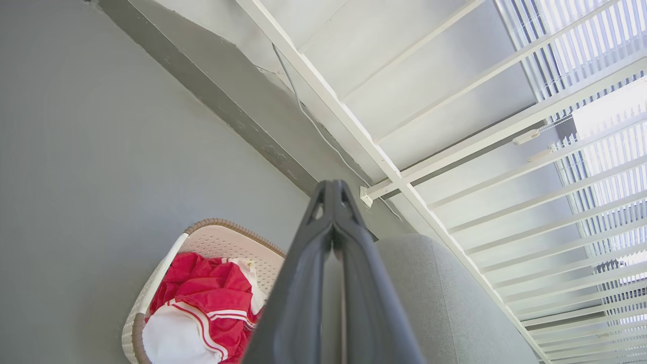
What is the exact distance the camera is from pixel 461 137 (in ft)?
2.928

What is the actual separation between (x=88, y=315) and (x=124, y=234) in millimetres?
125

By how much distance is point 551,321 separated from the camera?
1.321 metres

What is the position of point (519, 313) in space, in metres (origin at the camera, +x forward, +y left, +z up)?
(1.348, -1.132, -0.806)

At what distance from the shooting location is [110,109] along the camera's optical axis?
1.562 ft

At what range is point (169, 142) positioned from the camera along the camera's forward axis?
546mm

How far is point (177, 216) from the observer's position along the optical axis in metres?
0.486

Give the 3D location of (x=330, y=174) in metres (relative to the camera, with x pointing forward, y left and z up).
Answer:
(0.887, -0.029, -0.004)

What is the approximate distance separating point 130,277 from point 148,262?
0.112 feet

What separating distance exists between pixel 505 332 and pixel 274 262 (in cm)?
60.1

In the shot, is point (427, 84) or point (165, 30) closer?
point (165, 30)

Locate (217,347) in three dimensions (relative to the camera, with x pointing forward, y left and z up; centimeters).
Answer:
(37.5, 16.4, -27.2)

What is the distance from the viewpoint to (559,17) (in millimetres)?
592

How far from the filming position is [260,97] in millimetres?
775

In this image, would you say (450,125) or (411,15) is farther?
(450,125)

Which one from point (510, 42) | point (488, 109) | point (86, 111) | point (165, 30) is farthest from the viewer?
point (488, 109)

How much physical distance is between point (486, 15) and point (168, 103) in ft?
2.923

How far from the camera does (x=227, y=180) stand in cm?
62.1

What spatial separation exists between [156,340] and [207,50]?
684mm

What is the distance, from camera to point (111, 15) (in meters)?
0.556

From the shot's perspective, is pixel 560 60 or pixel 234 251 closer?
pixel 234 251

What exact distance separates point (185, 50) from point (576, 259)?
1.737 meters

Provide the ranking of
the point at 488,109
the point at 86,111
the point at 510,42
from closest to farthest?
the point at 86,111, the point at 510,42, the point at 488,109
